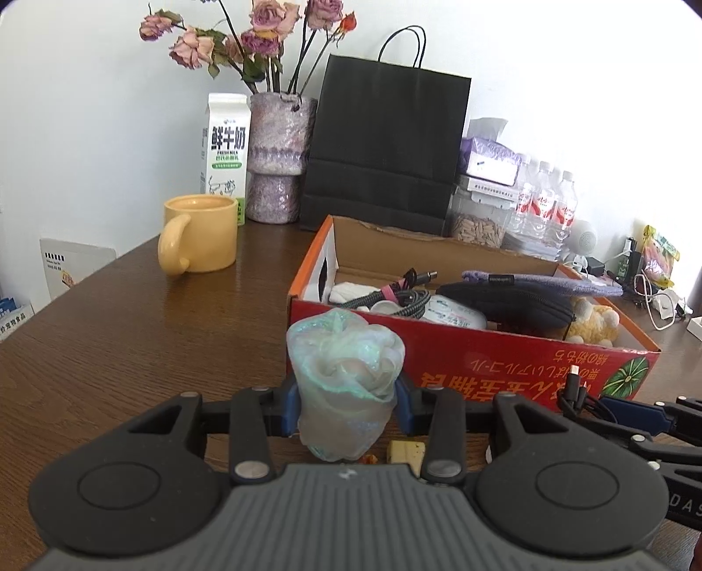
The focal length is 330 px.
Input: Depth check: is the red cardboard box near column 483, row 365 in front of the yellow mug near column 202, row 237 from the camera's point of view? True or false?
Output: true
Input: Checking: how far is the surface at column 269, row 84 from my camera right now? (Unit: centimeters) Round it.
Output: around 47 cm
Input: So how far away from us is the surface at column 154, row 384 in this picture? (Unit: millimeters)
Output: around 194 mm
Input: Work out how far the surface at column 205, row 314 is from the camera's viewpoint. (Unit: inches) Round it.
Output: around 11 in
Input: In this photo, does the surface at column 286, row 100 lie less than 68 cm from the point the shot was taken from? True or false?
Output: true
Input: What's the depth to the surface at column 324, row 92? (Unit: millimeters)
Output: around 485 mm
